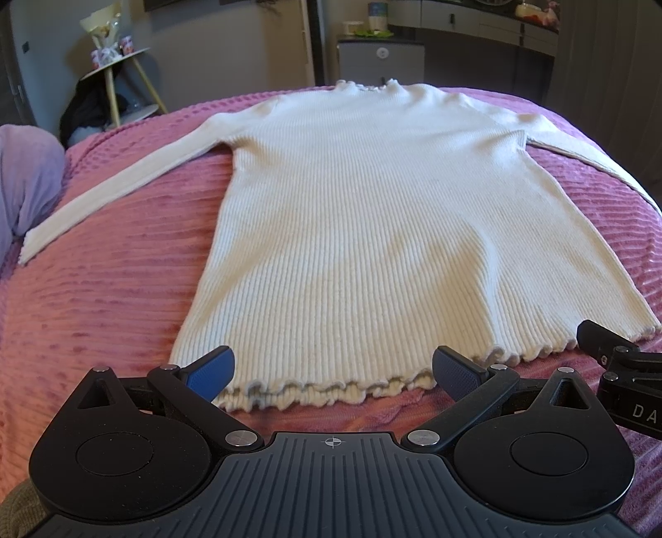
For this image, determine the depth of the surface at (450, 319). 20.8 cm, roughly.
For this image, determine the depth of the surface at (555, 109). 114.0 cm, roughly.
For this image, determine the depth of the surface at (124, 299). 24.7 cm, roughly.
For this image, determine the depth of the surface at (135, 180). 37.6 cm, roughly.
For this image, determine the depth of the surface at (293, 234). 27.0 cm, roughly.
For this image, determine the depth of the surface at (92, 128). 135.2 cm, roughly.
